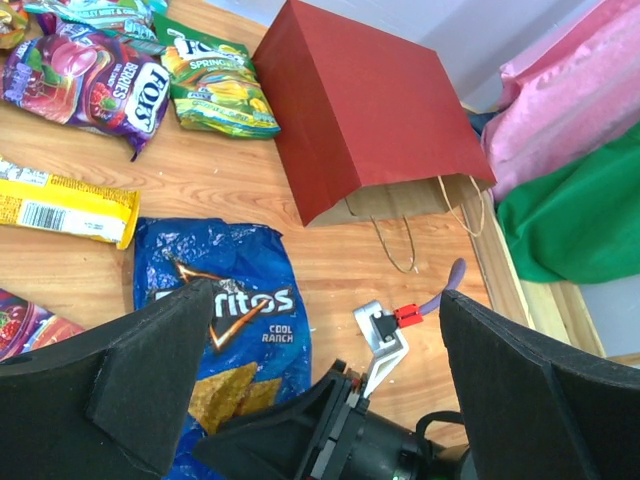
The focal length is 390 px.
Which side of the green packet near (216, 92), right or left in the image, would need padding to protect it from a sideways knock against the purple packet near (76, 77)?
left
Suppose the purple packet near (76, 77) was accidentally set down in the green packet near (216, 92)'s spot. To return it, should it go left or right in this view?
left
